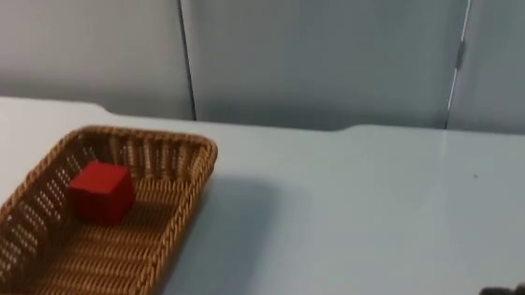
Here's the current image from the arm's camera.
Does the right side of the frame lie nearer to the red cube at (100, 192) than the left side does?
no
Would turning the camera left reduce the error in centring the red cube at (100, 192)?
yes
